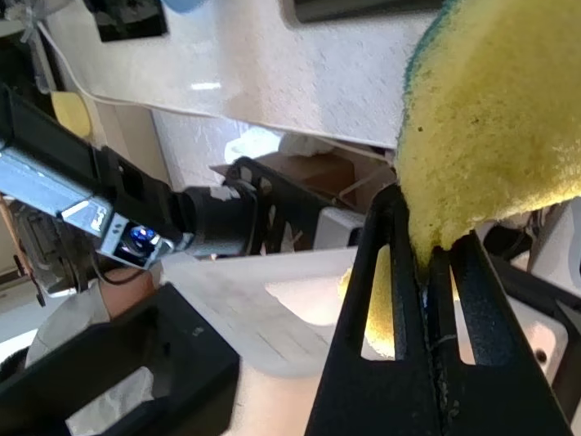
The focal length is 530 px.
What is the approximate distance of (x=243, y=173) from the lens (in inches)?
27.63

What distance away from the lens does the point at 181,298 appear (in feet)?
1.035

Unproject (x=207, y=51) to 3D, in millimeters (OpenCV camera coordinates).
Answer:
(-97, -200, 659)

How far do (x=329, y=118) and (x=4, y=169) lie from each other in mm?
273

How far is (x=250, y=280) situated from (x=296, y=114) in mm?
240

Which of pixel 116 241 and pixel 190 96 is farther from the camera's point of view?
pixel 190 96

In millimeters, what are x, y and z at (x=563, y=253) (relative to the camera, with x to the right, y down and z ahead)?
(560, 73, 1023)

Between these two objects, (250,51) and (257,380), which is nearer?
(257,380)

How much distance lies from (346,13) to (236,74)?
0.510ft

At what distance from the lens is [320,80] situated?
0.481 meters

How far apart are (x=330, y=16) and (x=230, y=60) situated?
0.485 feet

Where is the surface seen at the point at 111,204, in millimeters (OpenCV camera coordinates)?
(-170, -14, 538)

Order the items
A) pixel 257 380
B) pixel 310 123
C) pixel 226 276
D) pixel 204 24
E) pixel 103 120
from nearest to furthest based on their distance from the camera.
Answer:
pixel 257 380 → pixel 226 276 → pixel 310 123 → pixel 204 24 → pixel 103 120

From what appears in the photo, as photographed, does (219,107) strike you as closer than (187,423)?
No

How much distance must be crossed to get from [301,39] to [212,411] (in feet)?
1.128

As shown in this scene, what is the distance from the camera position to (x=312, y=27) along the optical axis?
47.1cm

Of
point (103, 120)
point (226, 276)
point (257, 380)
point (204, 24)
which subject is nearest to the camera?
point (257, 380)

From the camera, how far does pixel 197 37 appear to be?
0.667 m

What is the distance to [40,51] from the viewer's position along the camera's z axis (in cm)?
119.1

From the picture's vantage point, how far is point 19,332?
3288 millimetres

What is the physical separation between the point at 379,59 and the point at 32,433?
0.331 meters

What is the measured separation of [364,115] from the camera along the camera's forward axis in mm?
444

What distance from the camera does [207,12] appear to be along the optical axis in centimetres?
62.4
